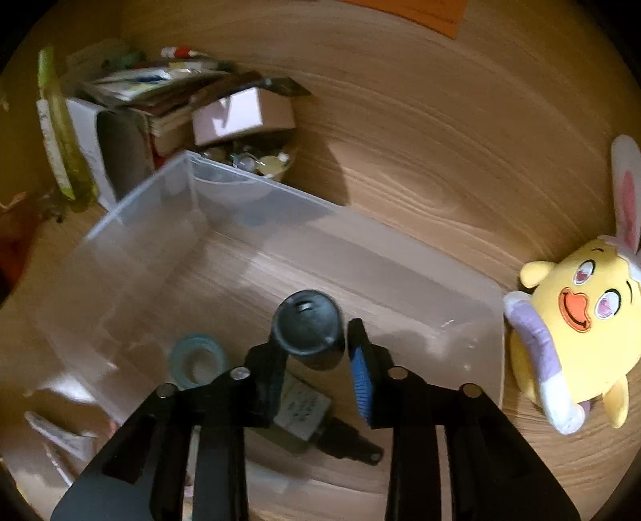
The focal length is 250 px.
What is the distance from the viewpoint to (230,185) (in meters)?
0.168

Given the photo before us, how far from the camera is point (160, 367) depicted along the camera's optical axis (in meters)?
0.139

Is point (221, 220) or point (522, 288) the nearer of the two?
point (221, 220)

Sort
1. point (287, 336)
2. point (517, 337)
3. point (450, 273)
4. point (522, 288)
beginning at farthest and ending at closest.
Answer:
point (522, 288)
point (517, 337)
point (450, 273)
point (287, 336)

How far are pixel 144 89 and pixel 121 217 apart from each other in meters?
0.107

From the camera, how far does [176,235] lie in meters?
0.184

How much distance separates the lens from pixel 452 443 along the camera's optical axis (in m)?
0.052

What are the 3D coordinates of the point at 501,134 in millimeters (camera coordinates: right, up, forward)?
(162, 114, 148)

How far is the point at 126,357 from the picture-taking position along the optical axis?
0.134 metres

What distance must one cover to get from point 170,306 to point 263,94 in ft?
0.599

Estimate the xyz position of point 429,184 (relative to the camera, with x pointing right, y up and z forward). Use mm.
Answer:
(112, 80, 218)

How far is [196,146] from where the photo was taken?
19.5 cm

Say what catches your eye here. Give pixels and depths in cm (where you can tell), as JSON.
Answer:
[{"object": "small labelled bottle", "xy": [304, 408]}, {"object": "dark round-capped bottle", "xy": [308, 320], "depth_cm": 9.7}, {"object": "yellow plush chick", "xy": [577, 320]}, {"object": "teal tape roll", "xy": [196, 360], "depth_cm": 13.6}, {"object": "clear plastic bin", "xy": [343, 213]}]

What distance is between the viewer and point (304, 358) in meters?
0.095

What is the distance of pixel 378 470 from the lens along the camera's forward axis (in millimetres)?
123

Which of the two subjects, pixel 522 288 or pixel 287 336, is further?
pixel 522 288

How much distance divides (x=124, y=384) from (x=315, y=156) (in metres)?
0.274

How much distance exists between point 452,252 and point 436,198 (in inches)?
2.83
